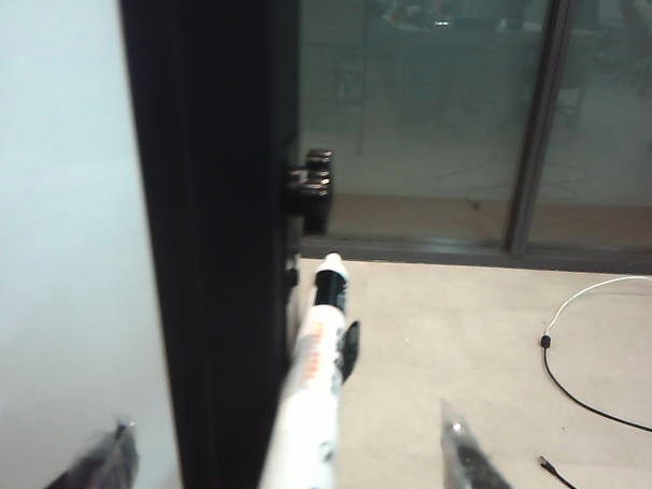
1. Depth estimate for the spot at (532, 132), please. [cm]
About 166.2 cm.
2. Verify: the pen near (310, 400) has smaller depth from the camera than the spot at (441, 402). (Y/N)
Y
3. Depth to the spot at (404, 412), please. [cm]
I'd estimate 121.3 cm.
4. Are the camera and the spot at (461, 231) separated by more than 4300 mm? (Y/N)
N
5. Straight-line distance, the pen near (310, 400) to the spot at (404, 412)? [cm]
117.8 cm
